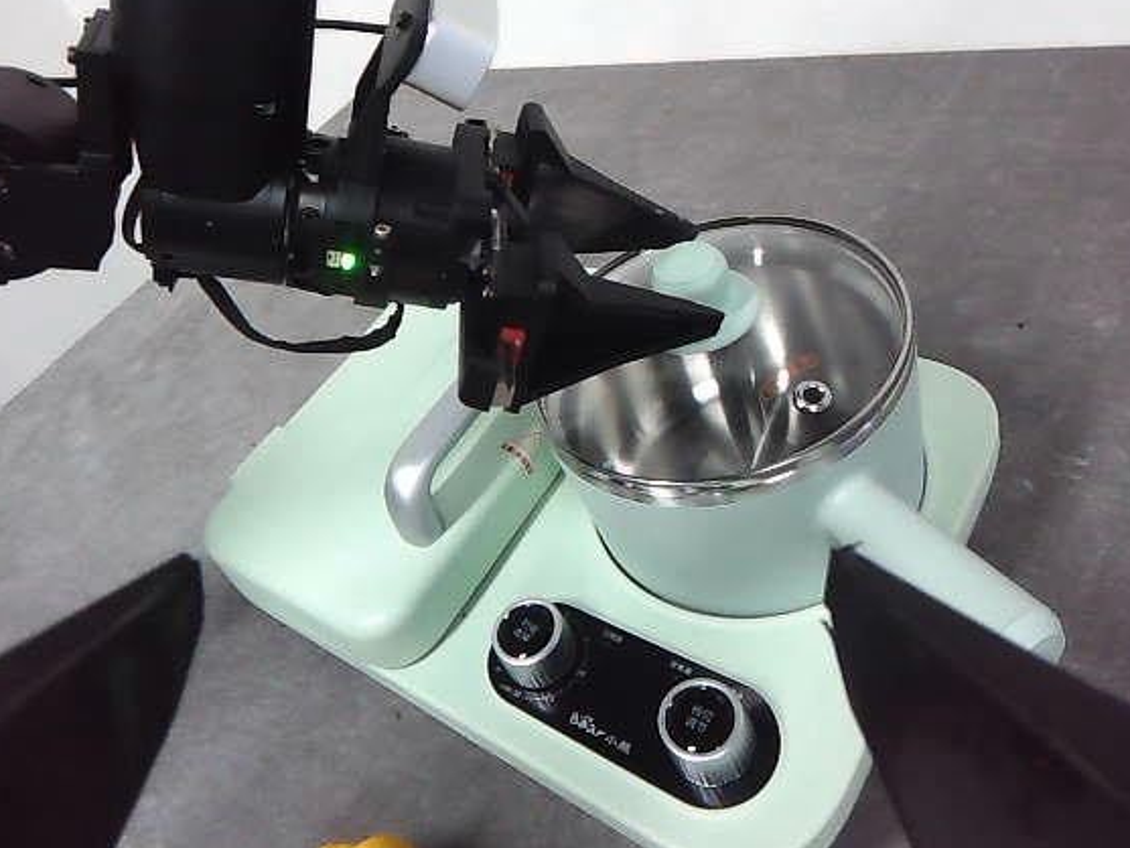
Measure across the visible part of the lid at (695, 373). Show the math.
Physical span: about 15.1 cm
Endpoints: (552, 436), (901, 285)
Span in the image = sqrt((901 - 552)^2 + (436 - 285)^2) = 380 px
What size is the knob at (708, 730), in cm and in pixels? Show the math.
Physical span: about 3.2 cm
Endpoints: (665, 748), (746, 716)
Span in the image = sqrt((746 - 665)^2 + (748 - 716)^2) = 87 px
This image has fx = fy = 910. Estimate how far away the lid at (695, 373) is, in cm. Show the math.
Depth = focal length * physical span / span in the image = 910 * 15.1 / 380 = 36.2 cm
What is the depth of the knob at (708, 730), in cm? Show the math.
Depth = focal length * physical span / span in the image = 910 * 3.2 / 87 = 33.5 cm
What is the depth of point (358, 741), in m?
0.478
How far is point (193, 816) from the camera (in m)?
0.482
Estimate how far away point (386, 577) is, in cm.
43.2
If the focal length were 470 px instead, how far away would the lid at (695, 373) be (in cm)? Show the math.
Depth = focal length * physical span / span in the image = 470 * 15.1 / 380 = 18.7 cm
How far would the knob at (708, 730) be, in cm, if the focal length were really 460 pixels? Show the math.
Depth = focal length * physical span / span in the image = 460 * 3.2 / 87 = 16.9 cm
